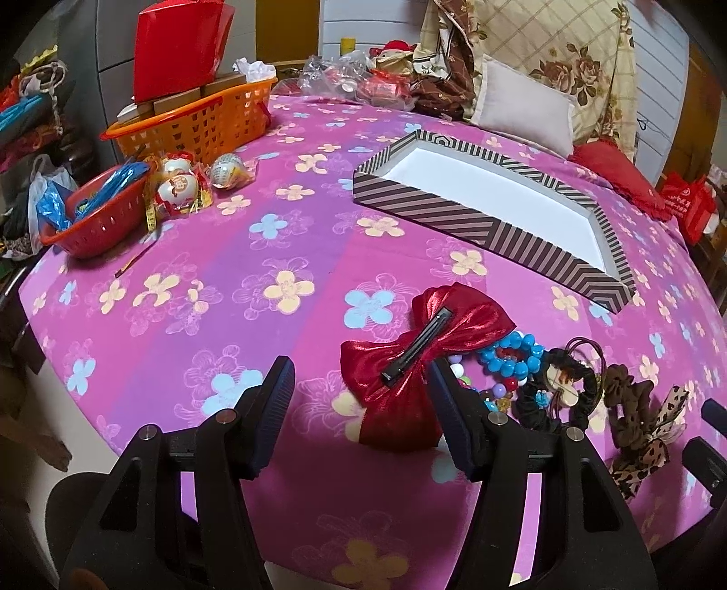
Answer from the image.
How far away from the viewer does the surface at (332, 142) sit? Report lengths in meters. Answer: Roughly 0.429 m.
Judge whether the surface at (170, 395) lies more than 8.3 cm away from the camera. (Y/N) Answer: Y
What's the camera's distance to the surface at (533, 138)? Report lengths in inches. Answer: That's 28.0 in.
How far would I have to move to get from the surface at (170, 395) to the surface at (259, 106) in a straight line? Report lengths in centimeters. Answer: I'd say 48.1 cm.
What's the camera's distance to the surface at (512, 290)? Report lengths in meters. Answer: The depth is 0.221 m.
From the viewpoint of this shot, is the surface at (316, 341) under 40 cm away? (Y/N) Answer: Y
